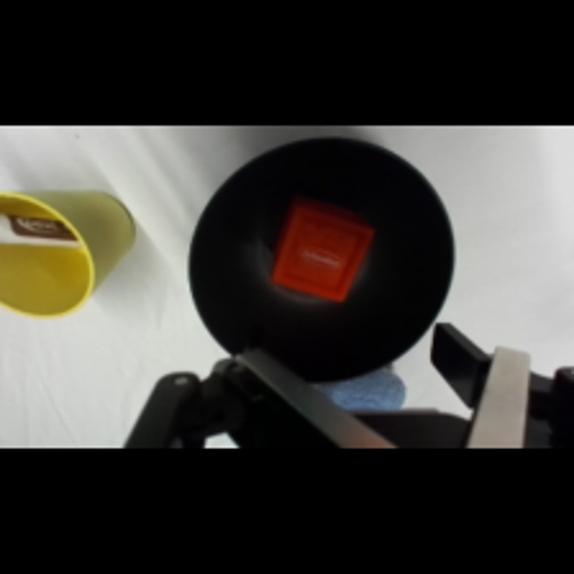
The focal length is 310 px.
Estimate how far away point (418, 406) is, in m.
0.333
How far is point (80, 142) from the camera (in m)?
0.231
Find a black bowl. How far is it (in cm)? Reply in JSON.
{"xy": [403, 283], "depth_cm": 24.3}
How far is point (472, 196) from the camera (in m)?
0.245
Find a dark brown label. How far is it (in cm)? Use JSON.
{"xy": [21, 226], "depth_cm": 21.0}
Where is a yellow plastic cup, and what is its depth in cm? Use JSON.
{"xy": [34, 283], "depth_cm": 22.5}
